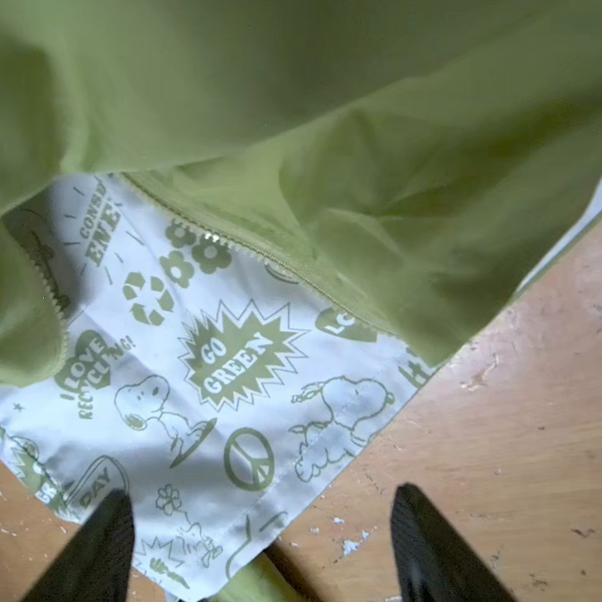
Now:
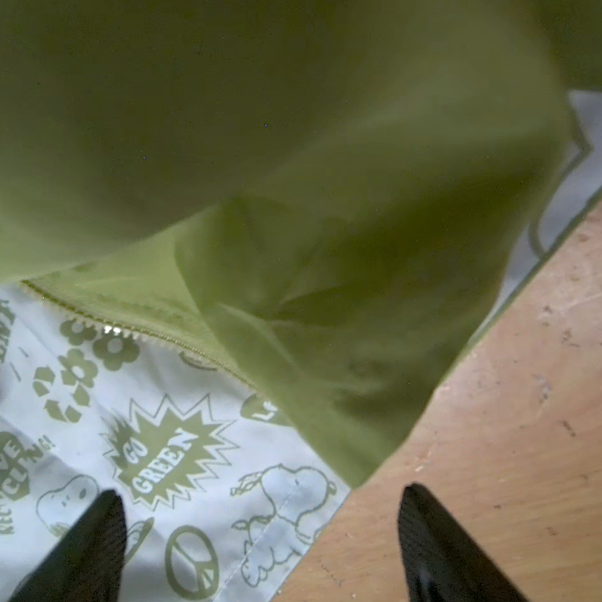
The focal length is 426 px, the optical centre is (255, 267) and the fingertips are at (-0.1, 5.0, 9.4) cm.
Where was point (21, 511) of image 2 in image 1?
[102, 399]
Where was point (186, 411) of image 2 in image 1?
[267, 316]
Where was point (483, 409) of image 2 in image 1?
[542, 336]
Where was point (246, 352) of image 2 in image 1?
[348, 248]
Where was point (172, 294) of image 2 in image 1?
[269, 209]
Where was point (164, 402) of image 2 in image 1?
[249, 306]
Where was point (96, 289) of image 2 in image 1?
[203, 198]
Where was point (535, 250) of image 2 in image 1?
out of view
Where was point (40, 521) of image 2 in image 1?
[117, 411]
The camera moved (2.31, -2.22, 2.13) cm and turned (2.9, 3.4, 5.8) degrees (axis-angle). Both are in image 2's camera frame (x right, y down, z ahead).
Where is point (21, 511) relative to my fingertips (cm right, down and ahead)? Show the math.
Match in image 1: (102, 399)
Lens distortion: small, but non-square pixels can throw off triangulation
Depth ~ 21.5 cm
Right of the camera ~ -11.9 cm
Down from the camera ~ 11.6 cm
From the fingertips = (right, down, depth) - fingertips = (-11.9, 11.6, 21.5) - (-0.1, 5.0, 9.4) = (-11.8, 6.6, 12.1) cm
Between the fingers? no
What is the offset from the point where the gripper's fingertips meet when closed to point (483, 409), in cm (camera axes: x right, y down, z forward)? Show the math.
Match in image 1: (542, 336)
Lens distortion: small
With the camera's turn undone = (542, 336) rotated by (-2.9, -3.4, -5.8) degrees = (515, 328)
Disparity in y = 328 - 409 = -81 px
Pixels from centre = 328 - 267 = 61 px
Depth = (focal length * move down - pixels from centre * move ahead) / disparity = (426 * (-2.22) - 61 * 2.13) / (-81) = (-945.72 - 129.93) / (-81) = -1075.65 / (-81) = 13.3 cm
Right of the camera ~ 7.1 cm
Down from the camera ~ 4.2 cm
From the fingertips = (right, down, depth) - fingertips = (7.1, 4.2, 13.3) - (-0.1, 5.0, 9.4) = (7.2, -0.8, 3.9) cm
Between the fingers? no
